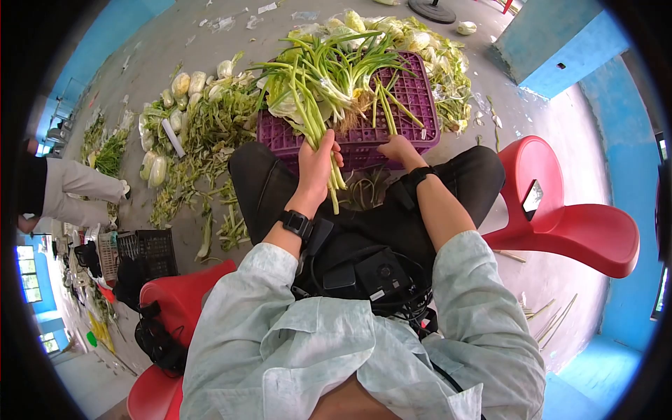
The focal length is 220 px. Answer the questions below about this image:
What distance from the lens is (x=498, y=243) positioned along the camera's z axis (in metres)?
0.683

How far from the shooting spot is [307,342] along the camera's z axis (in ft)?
0.659

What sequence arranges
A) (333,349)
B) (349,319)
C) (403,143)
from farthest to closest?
(403,143), (349,319), (333,349)

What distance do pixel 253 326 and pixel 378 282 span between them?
0.710ft

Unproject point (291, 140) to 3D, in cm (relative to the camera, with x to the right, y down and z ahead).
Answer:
(-16.5, -22.9, 63.4)

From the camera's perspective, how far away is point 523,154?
0.557 meters

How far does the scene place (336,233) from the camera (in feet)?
1.393

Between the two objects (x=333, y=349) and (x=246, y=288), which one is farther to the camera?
(x=246, y=288)

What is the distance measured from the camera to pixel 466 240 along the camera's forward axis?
0.304m

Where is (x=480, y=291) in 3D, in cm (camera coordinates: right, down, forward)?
(19.1, 10.8, 24.4)

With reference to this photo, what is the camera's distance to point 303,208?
377 millimetres

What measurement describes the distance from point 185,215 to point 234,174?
0.856 m

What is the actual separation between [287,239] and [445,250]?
27.0 cm

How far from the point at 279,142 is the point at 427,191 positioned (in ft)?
1.564

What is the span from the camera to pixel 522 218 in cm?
56.3

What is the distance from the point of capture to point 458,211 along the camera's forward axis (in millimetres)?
340

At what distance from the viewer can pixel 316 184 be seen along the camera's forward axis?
380 millimetres

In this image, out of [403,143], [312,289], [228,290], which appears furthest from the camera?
[403,143]

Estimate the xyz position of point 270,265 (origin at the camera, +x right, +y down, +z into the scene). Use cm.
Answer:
(-12.0, 8.5, 33.2)

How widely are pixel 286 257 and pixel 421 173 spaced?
0.990 ft

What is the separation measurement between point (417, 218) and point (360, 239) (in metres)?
0.125

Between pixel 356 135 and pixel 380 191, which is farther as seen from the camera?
pixel 380 191

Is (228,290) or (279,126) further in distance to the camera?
(279,126)
